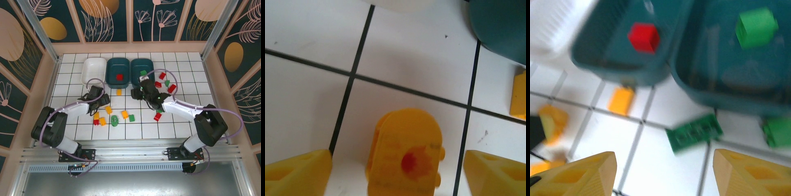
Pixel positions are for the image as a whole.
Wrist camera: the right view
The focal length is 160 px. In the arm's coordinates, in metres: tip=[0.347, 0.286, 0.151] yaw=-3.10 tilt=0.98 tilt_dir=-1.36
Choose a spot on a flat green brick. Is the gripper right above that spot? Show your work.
Flat green brick: pixel (693, 132)
Going straight down, the gripper lands at: (688, 173)
Offset right in the picture ≈ 0.013 m
Offset up in the picture ≈ 0.044 m
Picture right, in the arm's axes = (cos(yaw), sin(yaw)) = (cos(-3.10), sin(-3.10)) = (-0.999, -0.042)
Picture up, in the arm's axes = (-sin(yaw), cos(yaw)) = (0.042, -0.999)
Move = offset right × picture right + offset up × picture up = 0.013 × (-0.999, -0.042) + 0.044 × (0.042, -0.999) = (-0.011, -0.045) m
Goal = tip + move = (0.347, 0.286) + (-0.011, -0.045) = (0.336, 0.241) m
Distance to move = √((-0.011)² + (-0.045)²) = 0.046 m
Lined up (within 0.02 m)? 0.046 ≥ 0.02, so no
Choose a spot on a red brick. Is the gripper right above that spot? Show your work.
Red brick: pixel (644, 37)
Going straight down, the gripper lands at: (688, 173)
Offset right in the picture ≈ -0.047 m
Offset up in the picture ≈ 0.200 m
Picture right, in the arm's axes = (cos(yaw), sin(yaw)) = (cos(-3.10), sin(-3.10)) = (-0.999, -0.042)
Picture up, in the arm's axes = (-sin(yaw), cos(yaw)) = (0.042, -0.999)
Move = offset right × picture right + offset up × picture up = -0.047 × (-0.999, -0.042) + 0.200 × (0.042, -0.999) = (0.055, -0.198) m
Goal = tip + move = (0.347, 0.286) + (0.055, -0.198) = (0.402, 0.088) m
Distance to move = √(0.055² + (-0.198)²) = 0.205 m
Lined up (within 0.02 m)? 0.205 ≥ 0.02, so no
